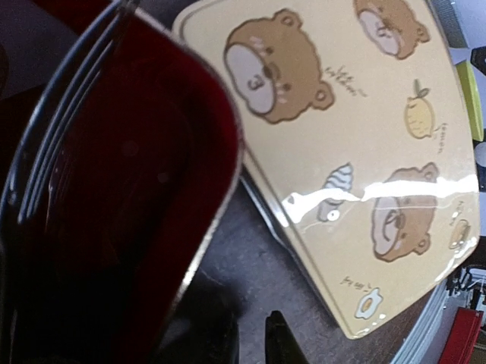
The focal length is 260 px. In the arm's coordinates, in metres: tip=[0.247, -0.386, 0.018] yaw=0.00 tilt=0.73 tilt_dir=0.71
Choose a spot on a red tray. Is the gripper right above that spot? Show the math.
Red tray: pixel (137, 189)
Where the gripper would land: (240, 313)
Offset right in the picture ~ -0.041 m
Offset up in the picture ~ 0.052 m
Picture right, in the arm's axes = (cos(yaw), sin(yaw)) = (cos(0.00), sin(0.00)) = (1.000, 0.000)
Picture up, in the arm's axes = (-sin(yaw), cos(yaw)) = (0.000, 1.000)
Move = offset right * picture right + offset up * picture up = -0.041 * (1.000, 0.000) + 0.052 * (0.000, 1.000) = (-0.041, 0.052) m
Target = tip + move = (0.247, -0.386) + (-0.041, 0.052) = (0.206, -0.334) m
Length of the move = sqrt((-0.041)**2 + 0.052**2) = 0.066 m
Lined up (within 0.02 m)? 0.066 >= 0.02, so no
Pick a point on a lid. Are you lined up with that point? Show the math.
Lid: pixel (342, 152)
Where the gripper would land: (240, 313)
Offset right in the picture ~ 0.028 m
Offset up in the picture ~ 0.068 m
Picture right, in the arm's axes = (cos(yaw), sin(yaw)) = (cos(0.00), sin(0.00)) = (1.000, 0.000)
Picture up, in the arm's axes = (-sin(yaw), cos(yaw)) = (0.000, 1.000)
Move = offset right * picture right + offset up * picture up = 0.028 * (1.000, 0.000) + 0.068 * (0.000, 1.000) = (0.028, 0.068) m
Target = tip + move = (0.247, -0.386) + (0.028, 0.068) = (0.275, -0.318) m
Length of the move = sqrt(0.028**2 + 0.068**2) = 0.074 m
Lined up (within 0.02 m)? 0.074 >= 0.02, so no
